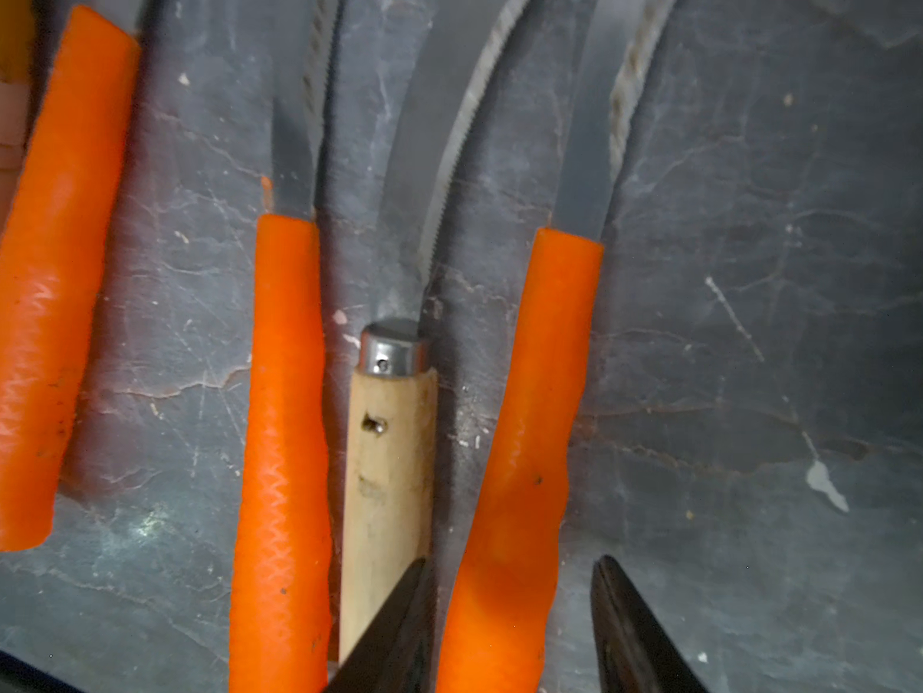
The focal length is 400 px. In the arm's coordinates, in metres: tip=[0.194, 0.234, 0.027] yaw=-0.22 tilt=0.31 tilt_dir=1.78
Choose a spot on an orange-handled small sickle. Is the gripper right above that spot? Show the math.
Orange-handled small sickle: pixel (491, 660)
Going straight down, the gripper lands at: (520, 566)
Error right in the image ≈ -0.007 m
Error up in the image ≈ -0.026 m
Image right, in the arm's axes = (cos(yaw), sin(yaw)) = (cos(-0.22), sin(-0.22)) = (0.976, -0.218)
Image up, in the arm's axes = (-sin(yaw), cos(yaw)) = (0.218, 0.976)
Move = error right · image right + error up · image up = -0.007 · (0.976, -0.218) + (-0.026) · (0.218, 0.976) = (-0.013, -0.024) m
Goal = tip + move = (0.194, 0.234) + (-0.013, -0.024) = (0.181, 0.210) m
Length of the move = √((-0.013)² + (-0.024)²) = 0.027 m
Lined up (within 0.02 m)? 0.027 ≥ 0.02, so no
